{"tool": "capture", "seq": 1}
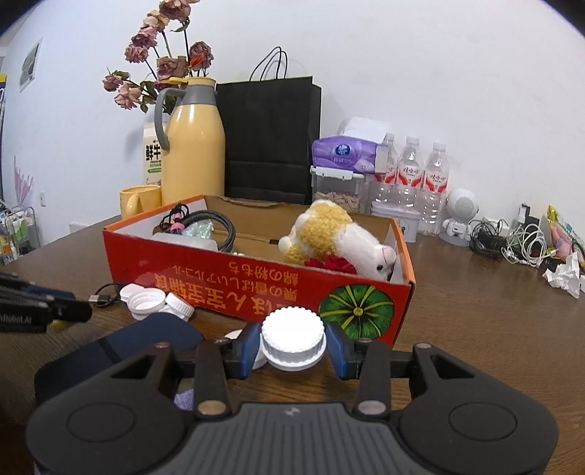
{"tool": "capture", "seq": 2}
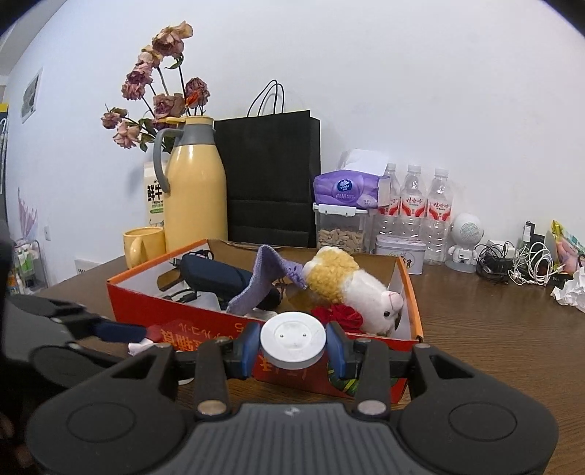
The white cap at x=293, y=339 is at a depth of 0.129 m.
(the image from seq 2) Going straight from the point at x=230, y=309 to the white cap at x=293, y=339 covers 0.108 m.
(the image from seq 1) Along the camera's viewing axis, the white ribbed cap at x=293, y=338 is 0.136 m out.
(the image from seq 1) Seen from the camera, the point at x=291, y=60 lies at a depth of 0.558 m.
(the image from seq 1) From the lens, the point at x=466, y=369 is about 0.068 m away.
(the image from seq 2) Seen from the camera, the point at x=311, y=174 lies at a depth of 0.545 m.
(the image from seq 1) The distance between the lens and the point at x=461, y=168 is 0.547 m.
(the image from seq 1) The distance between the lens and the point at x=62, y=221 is 1.058 m.
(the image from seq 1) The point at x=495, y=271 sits 0.423 m from the camera.
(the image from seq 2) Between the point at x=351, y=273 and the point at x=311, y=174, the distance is 0.335 m.
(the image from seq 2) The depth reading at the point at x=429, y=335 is 0.303 m.
